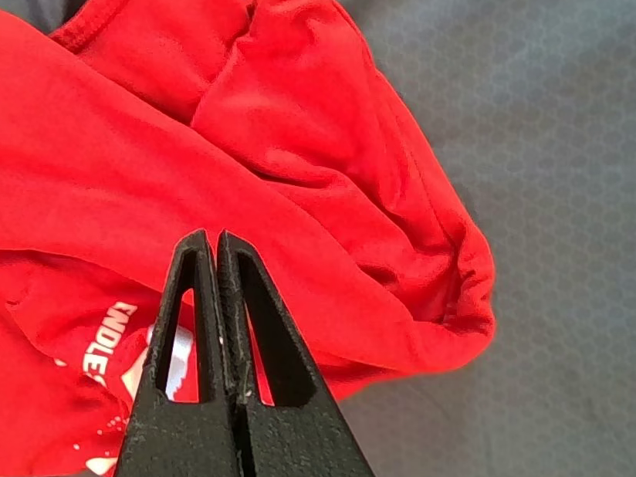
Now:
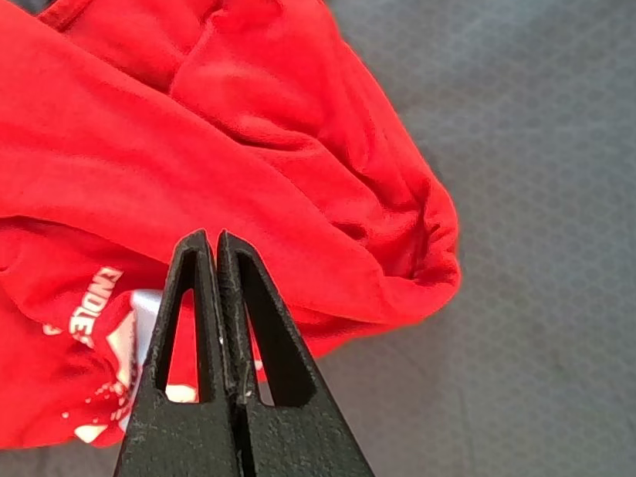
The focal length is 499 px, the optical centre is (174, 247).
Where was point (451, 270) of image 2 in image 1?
[484, 319]
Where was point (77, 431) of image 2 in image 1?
[88, 463]
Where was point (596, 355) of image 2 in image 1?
[633, 405]
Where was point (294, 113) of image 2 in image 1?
[323, 148]
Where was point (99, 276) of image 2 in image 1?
[113, 310]
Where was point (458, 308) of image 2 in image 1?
[487, 351]
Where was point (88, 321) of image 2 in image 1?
[102, 359]
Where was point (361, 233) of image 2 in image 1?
[390, 278]
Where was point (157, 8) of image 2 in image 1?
[180, 32]
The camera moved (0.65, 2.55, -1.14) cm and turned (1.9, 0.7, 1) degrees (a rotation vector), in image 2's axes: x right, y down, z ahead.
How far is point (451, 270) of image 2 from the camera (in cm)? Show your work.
Match in image 1: (484, 319)
Lens distortion: small
Corrected for the turn = (484, 319) rotated by (-1.9, -0.7, -1) degrees = (479, 330)
Shift in y = 330 - 270 = 60 px
Pixels from centre = 330 - 247 = 83 px
Depth = (focal length * move down - pixels from centre * move ahead) / shift = (499 * 2.55 - 83 * (-1.14)) / 60 = (1272.45 - (-94.62)) / 60 = 1367.07 / 60 = 22.8 cm
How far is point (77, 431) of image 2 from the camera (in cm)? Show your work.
Match in image 1: (88, 463)
Lens distortion: small
Corrected for the turn = (88, 463) rotated by (-1.9, -0.7, -1) degrees = (84, 485)
Shift in y = 485 - 431 = 54 px
Pixels from centre = 485 - 247 = 238 px
Depth = (focal length * move down - pixels from centre * move ahead) / shift = (499 * 2.55 - 238 * (-1.14)) / 54 = (1272.45 - (-271.32)) / 54 = 1543.77 / 54 = 28.6 cm
